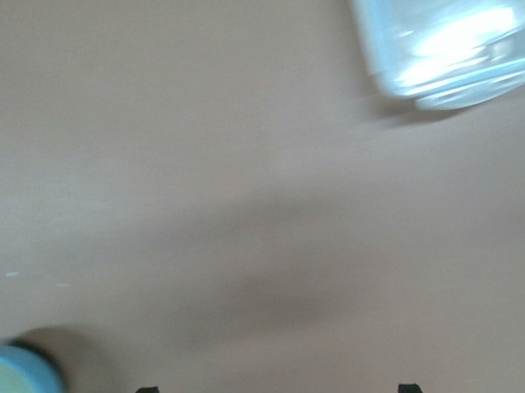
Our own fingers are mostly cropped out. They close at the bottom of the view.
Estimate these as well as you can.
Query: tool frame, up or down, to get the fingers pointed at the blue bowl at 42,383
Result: down
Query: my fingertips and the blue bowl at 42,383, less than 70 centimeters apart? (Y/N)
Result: Y
